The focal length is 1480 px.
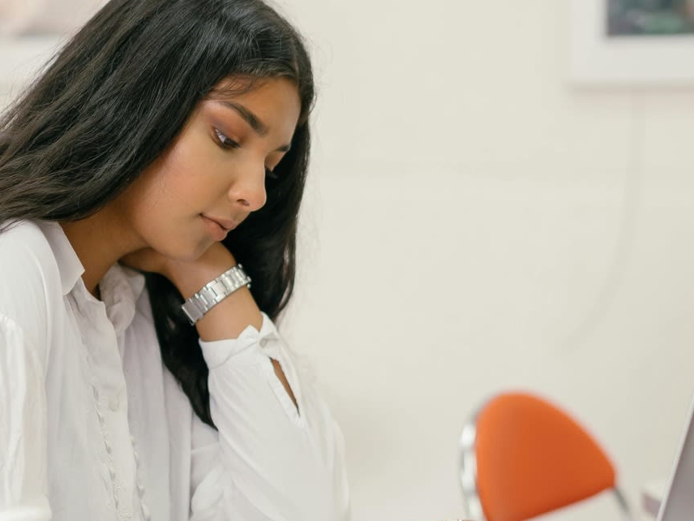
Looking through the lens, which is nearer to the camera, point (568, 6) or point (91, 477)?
point (91, 477)

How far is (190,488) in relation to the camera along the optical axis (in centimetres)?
177

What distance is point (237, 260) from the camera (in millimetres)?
1836

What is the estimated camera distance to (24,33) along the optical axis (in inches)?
156

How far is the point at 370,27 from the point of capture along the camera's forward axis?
3.58m

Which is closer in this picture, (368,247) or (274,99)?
(274,99)

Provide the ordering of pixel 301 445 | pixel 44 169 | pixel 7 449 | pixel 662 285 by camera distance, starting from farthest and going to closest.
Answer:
pixel 662 285 > pixel 301 445 > pixel 44 169 > pixel 7 449

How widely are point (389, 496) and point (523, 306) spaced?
58cm

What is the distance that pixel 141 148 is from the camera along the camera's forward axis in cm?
145

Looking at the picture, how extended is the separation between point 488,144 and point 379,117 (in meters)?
0.29

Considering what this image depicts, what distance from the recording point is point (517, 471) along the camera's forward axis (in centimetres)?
251

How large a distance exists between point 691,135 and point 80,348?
2087 millimetres

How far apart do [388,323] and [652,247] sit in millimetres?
673

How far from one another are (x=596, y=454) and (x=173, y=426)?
1.16 m

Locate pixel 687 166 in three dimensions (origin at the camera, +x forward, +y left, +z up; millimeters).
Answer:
(3268, -737, 202)

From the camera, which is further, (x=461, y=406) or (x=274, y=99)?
(x=461, y=406)

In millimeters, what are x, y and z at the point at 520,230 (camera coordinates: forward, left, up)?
(3438, -399, 67)

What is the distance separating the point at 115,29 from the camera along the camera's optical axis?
4.88 ft

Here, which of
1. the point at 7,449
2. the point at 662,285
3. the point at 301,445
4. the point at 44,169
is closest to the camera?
the point at 7,449

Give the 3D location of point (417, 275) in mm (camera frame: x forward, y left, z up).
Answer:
(3568, -169, -36)

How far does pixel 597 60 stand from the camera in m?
3.32

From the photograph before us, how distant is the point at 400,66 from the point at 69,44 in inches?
82.1

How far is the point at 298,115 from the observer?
161cm
